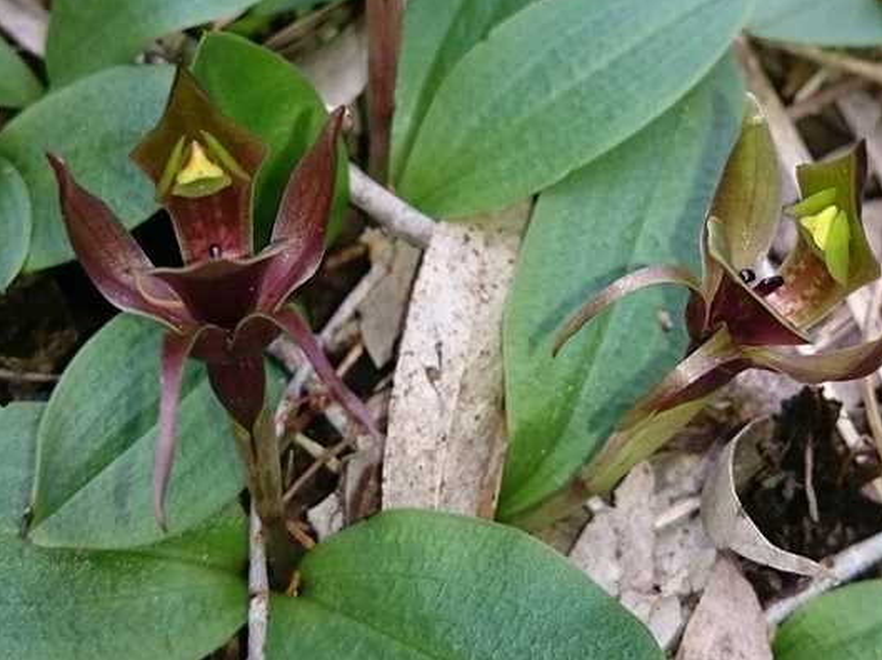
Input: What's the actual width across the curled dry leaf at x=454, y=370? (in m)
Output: 0.010 meters.
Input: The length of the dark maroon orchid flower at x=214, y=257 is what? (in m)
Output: 0.037 meters.
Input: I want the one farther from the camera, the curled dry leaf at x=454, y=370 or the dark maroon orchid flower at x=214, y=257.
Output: The curled dry leaf.
